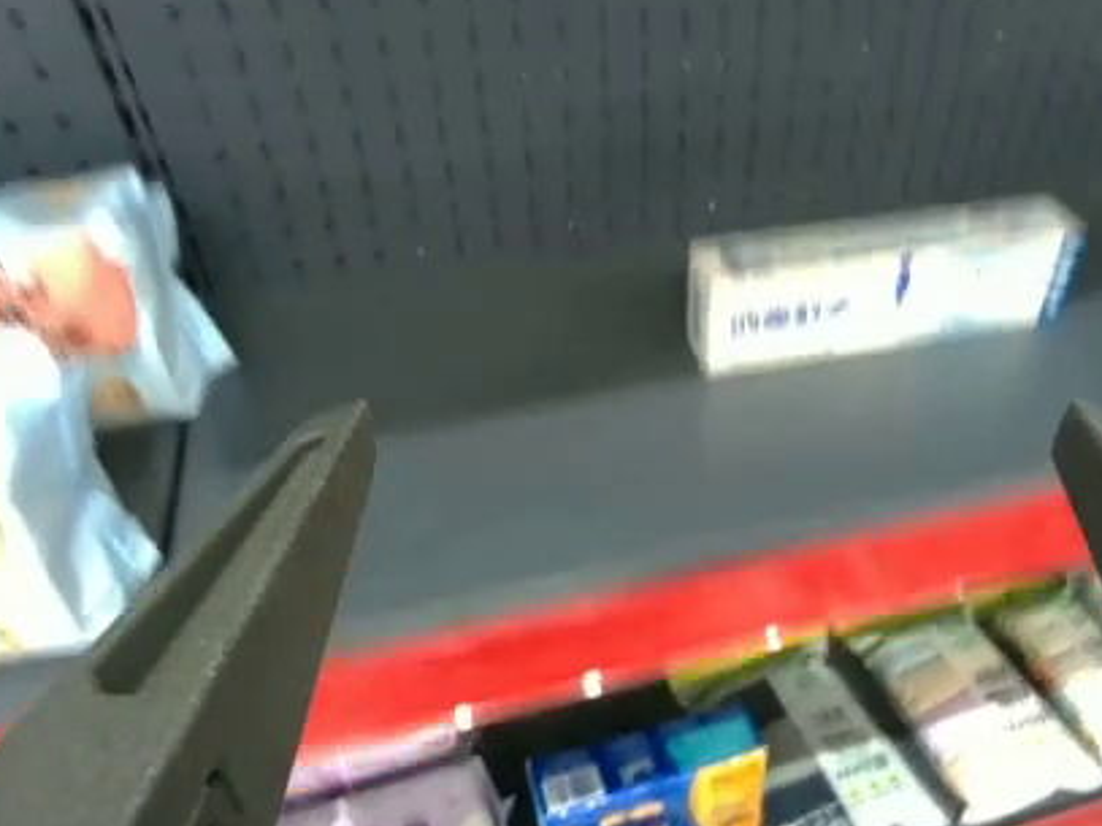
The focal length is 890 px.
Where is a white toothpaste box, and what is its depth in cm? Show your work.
Pixel: (846, 288)
Edges: (877, 218), (893, 344)
Size in pixels = sqrt((893 - 877)^2 + (344 - 218)^2) = 127 px
Real size ≈ 7.1 cm
Distance = focal length * real size / size in pixels = 890 * 7.1 / 127 = 49.8 cm
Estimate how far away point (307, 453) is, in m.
0.115
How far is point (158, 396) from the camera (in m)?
0.463
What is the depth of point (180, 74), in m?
0.486
